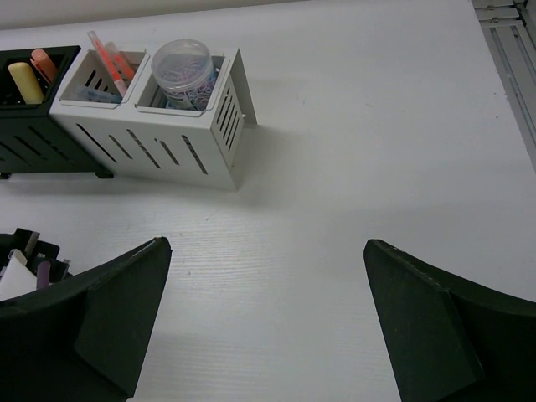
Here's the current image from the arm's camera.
To centre the black organiser at (x=36, y=146) in view, should the wrist camera pan left or right? Answer: left
If the arm reached for the image centre instead of the black organiser at (x=36, y=146), which way would it need to shift to reach the black organiser at (x=36, y=146), right or left? Answer: left
